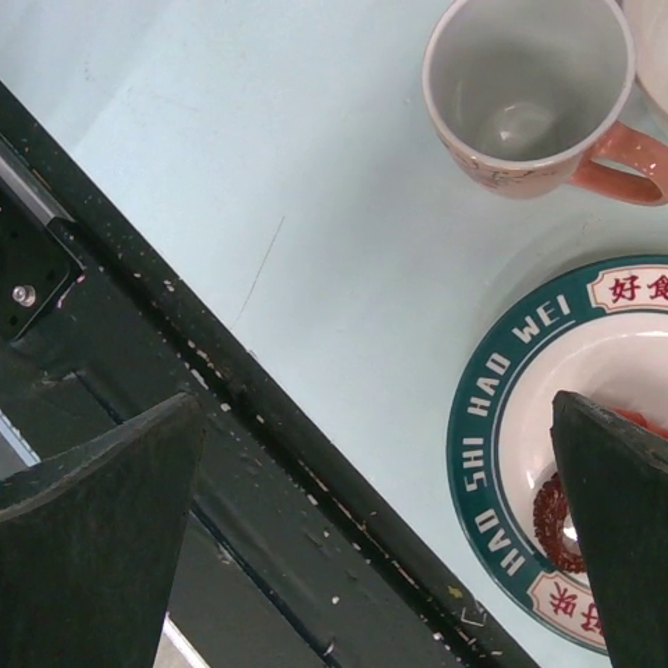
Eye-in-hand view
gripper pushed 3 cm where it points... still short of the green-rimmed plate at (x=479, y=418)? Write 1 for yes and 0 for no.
1

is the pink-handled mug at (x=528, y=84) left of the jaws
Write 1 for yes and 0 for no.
0

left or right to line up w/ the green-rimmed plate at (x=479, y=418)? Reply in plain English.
In this image, the green-rimmed plate at (x=479, y=418) sits on the gripper's right.

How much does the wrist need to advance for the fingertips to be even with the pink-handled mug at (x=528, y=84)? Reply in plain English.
Projected onto the approach axis, the distance from the fingertips to the pink-handled mug at (x=528, y=84) comes to 20.7 cm.

